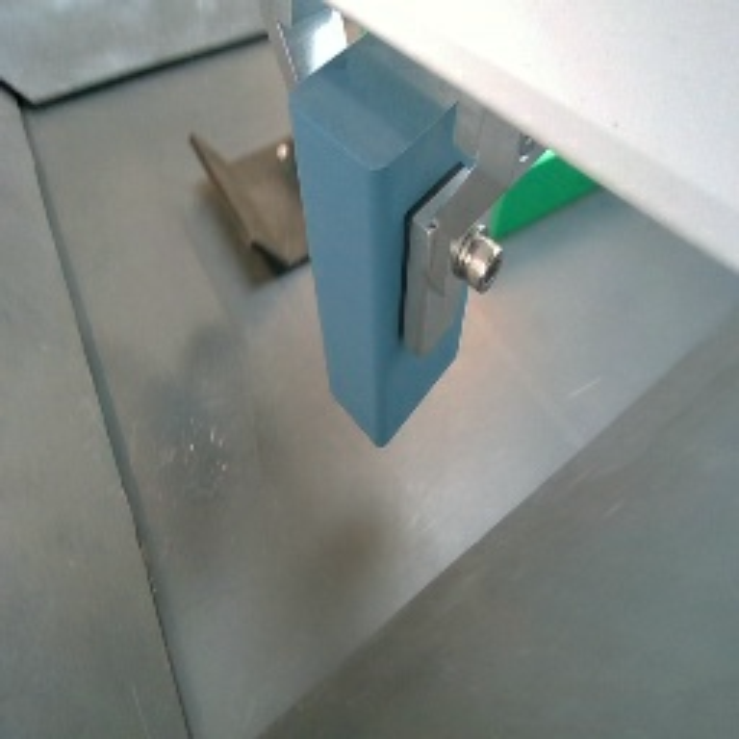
Operator: From this vantage point, how far off is the spot at pixel (379,330), in centimeters?
Robot: 13.6
Operator: The spot at pixel (105,500) or the block at (362,261), farther from camera?
Robot: spot at pixel (105,500)
Operator: Which one is more in the foreground, the spot at pixel (411,471) or the spot at pixel (370,295)?
Robot: spot at pixel (370,295)
Operator: The spot at pixel (350,56) and the spot at pixel (573,448): which one is nearer to the camera?
Robot: spot at pixel (350,56)
Operator: Distance of the spot at pixel (272,521) from the lens, in centimeters?
Robot: 25.9
Operator: Distance of the spot at pixel (105,500) relative to the block at (362,261), in centimeters?
Robot: 19.8
